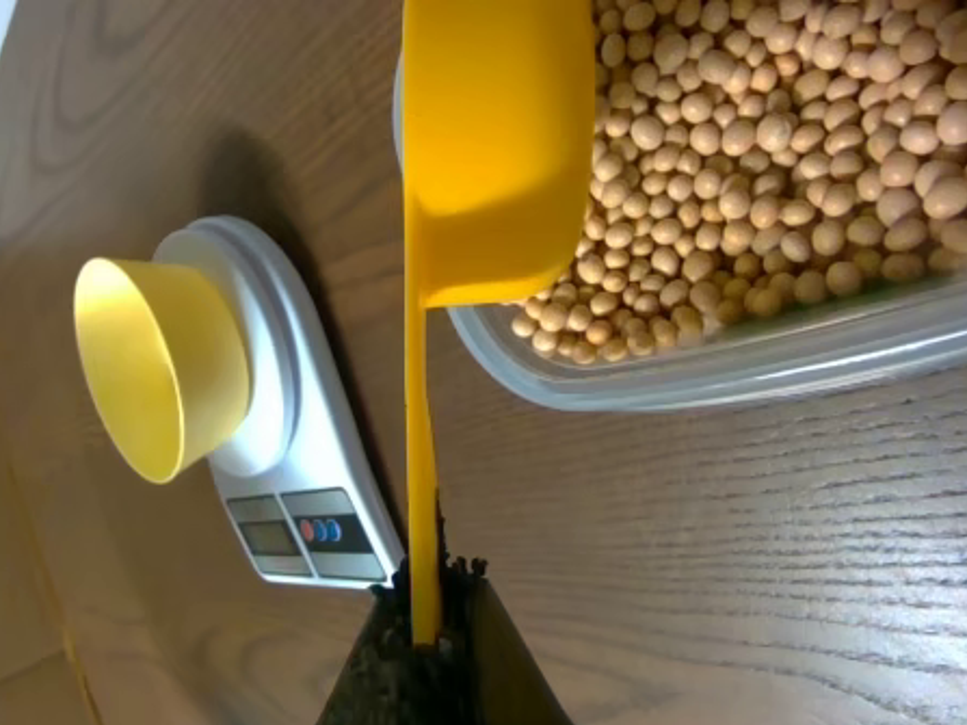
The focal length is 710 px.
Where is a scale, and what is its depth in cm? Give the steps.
Position in the image: (288, 466)
Edge pixels: (201, 219), (333, 585)
Apparent size = sqrt((333 - 201)^2 + (585 - 219)^2) = 389 px
Physical size: about 21.6 cm
Distance = focal length * physical size / apparent size = 710 * 21.6 / 389 = 39.4 cm
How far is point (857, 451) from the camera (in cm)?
20.2
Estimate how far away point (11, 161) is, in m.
0.656
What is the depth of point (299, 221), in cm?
35.9
